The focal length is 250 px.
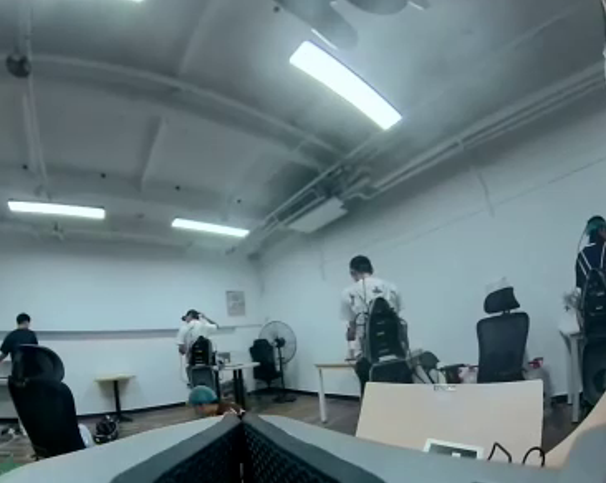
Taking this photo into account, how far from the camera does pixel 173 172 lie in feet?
10.343

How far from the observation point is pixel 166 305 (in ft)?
12.427

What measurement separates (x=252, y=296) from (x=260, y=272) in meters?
0.610

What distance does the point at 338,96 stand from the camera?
2864 mm

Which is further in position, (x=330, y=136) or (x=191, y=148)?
(x=330, y=136)

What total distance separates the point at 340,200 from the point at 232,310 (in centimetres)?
285.3

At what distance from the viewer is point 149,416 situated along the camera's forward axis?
268.5 centimetres

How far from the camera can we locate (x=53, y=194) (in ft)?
7.376

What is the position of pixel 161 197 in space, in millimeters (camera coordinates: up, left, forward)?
(706, 1979, 3248)

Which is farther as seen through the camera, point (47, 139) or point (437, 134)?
point (437, 134)

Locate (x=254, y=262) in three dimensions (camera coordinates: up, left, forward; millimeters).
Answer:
(-436, 1041, 5372)

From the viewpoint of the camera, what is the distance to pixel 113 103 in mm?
1840

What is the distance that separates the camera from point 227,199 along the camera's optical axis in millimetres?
4023

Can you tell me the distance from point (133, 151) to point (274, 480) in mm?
3488

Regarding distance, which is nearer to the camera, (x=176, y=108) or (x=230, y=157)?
(x=176, y=108)

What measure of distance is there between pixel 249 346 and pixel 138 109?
4.339m

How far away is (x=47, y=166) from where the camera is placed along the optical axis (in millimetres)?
2171

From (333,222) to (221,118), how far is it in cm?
241.9

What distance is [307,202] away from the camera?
3.782 m

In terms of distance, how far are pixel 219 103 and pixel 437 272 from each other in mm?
3153

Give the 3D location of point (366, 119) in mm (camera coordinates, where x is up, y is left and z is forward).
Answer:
(1554, -847, 3235)
